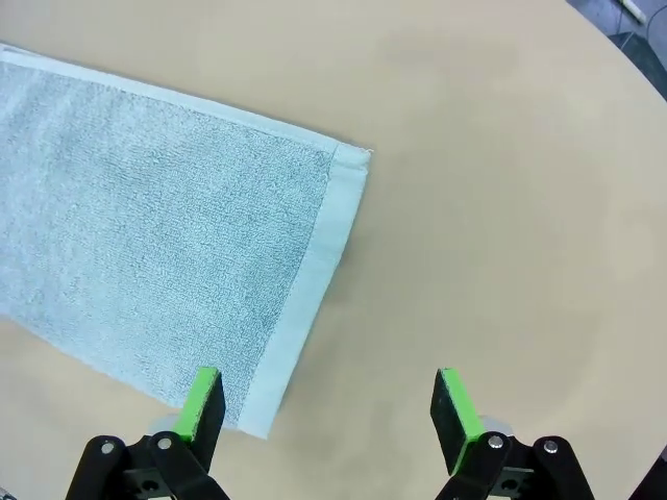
In this image, the depth of pixel (505, 145) is roughly 7.8 inches.
Pixel (321, 107) appears at a camera distance of 7.4 inches.
The estimated depth of pixel (521, 158) from the camera is 7.9 inches.
